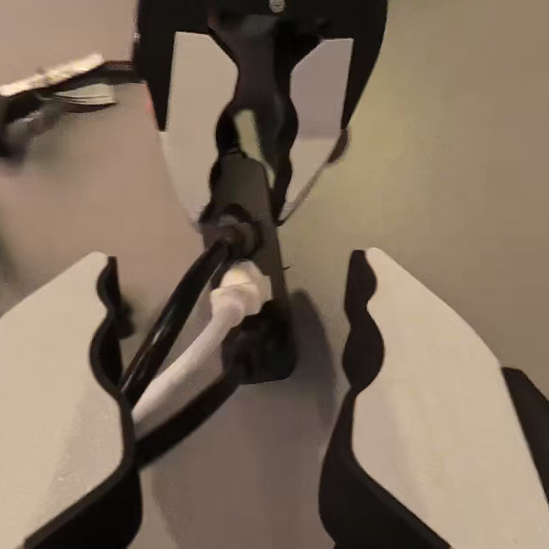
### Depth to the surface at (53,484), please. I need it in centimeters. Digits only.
6.7

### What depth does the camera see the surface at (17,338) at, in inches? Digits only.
3.6

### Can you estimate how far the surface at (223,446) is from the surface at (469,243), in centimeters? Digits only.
18.2

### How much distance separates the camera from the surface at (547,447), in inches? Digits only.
3.1

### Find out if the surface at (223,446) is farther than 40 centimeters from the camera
No

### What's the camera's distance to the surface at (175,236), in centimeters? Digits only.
29.8

